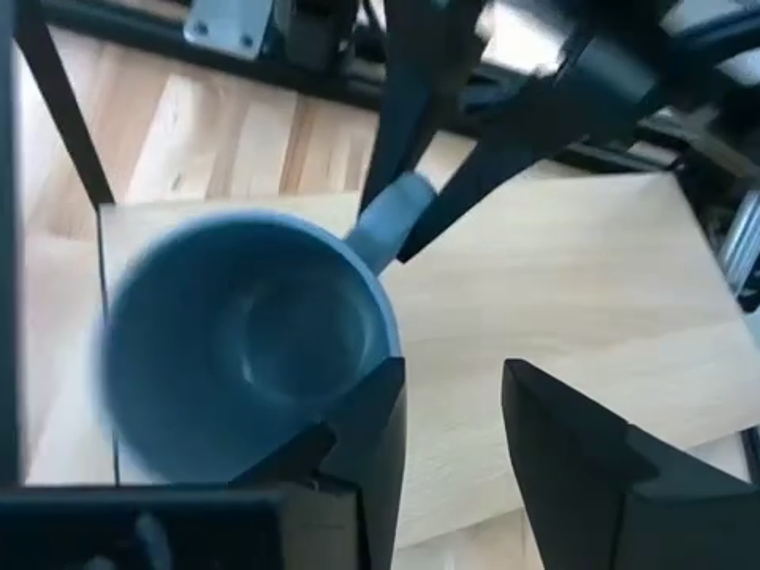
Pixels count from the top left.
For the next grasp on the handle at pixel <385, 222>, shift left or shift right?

left

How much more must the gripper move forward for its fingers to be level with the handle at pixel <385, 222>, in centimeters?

5.8

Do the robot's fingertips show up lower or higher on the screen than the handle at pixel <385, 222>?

lower

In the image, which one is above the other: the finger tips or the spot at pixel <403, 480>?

the finger tips

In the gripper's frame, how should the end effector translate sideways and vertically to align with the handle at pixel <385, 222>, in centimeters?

left: 1.8 and up: 2.1

